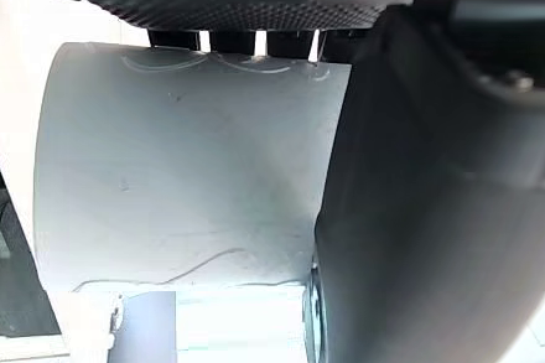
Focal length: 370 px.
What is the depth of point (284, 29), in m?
0.083
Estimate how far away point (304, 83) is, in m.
0.090
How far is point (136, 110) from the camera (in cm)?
8.4
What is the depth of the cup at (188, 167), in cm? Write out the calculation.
Actual size: about 5.4 cm
Opposite edges: (180, 284), (196, 53)
Size in pixels = sqrt((196 - 180)^2 + (284 - 53)^2) = 232 px
Distance = focal length * actual size / size in pixels = 370 * 5.4 / 232 = 8.6 cm
